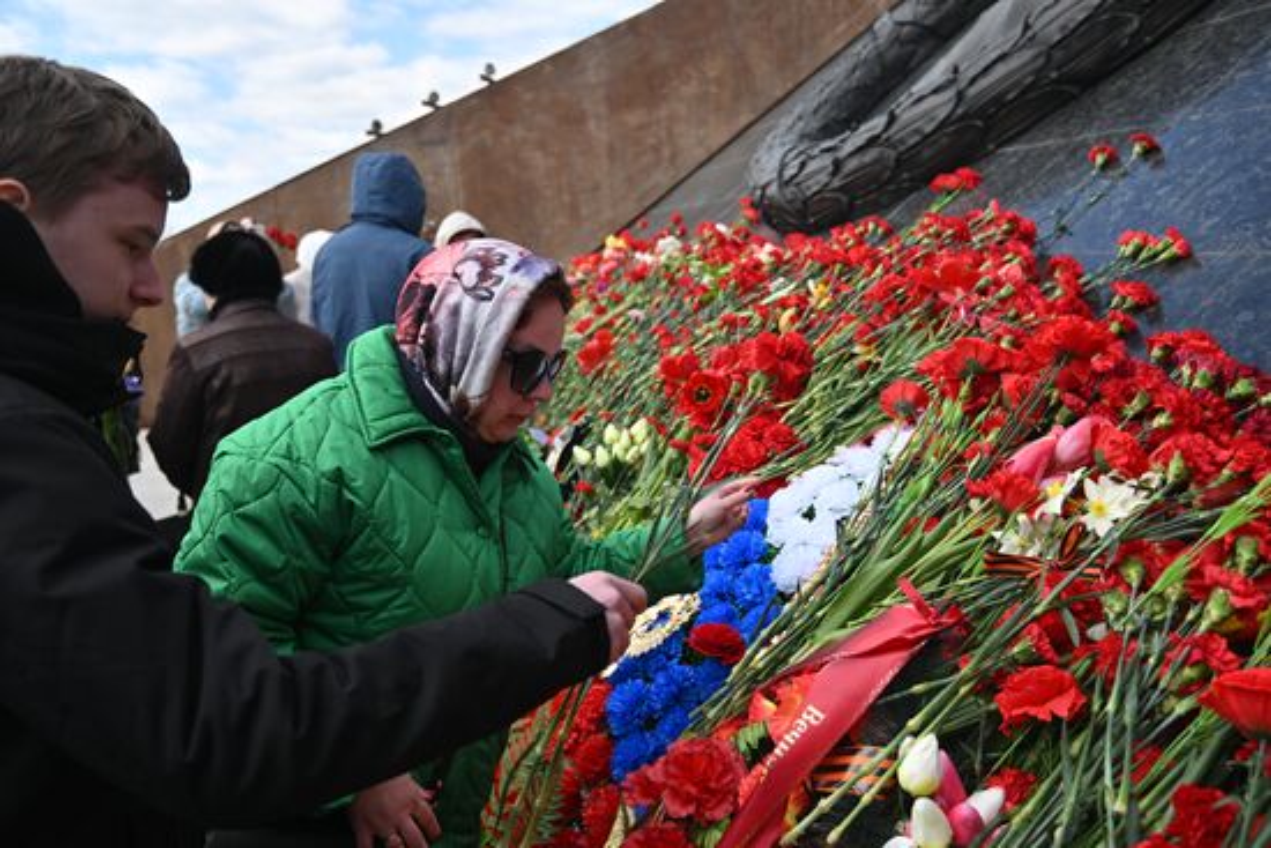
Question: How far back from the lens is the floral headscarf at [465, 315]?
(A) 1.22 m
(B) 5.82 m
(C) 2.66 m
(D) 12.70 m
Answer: C

